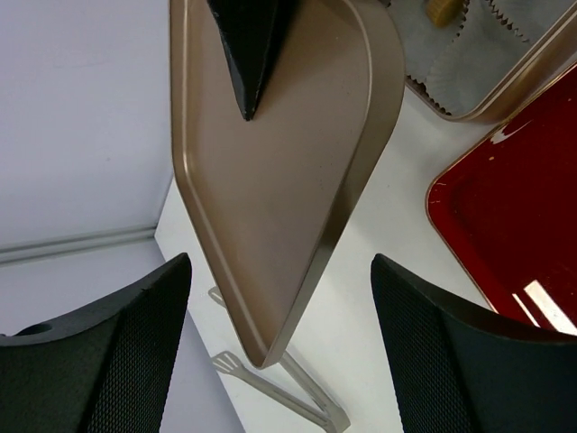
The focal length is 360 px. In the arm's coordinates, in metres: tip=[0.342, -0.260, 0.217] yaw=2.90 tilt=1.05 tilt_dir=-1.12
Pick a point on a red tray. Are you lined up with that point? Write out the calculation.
Red tray: pixel (501, 207)
Where the gripper would land if it went straight down: (295, 258)
Error right in the image ≈ 0.024 m
Error up in the image ≈ 0.011 m
Image right, in the arm's axes = (cos(yaw), sin(yaw)) = (cos(2.90), sin(2.90)) = (-0.971, 0.239)
Image up, in the arm's axes = (-sin(yaw), cos(yaw)) = (-0.239, -0.971)
Move = error right × image right + error up × image up = 0.024 × (-0.971, 0.239) + 0.011 × (-0.239, -0.971) = (-0.026, -0.005) m
Target = tip + move = (0.342, -0.260) + (-0.026, -0.005) = (0.316, -0.265) m
Length of the move = √((-0.026)² + (-0.005)²) = 0.026 m
Lined up (within 0.02 m)? 0.026 ≥ 0.02, so no
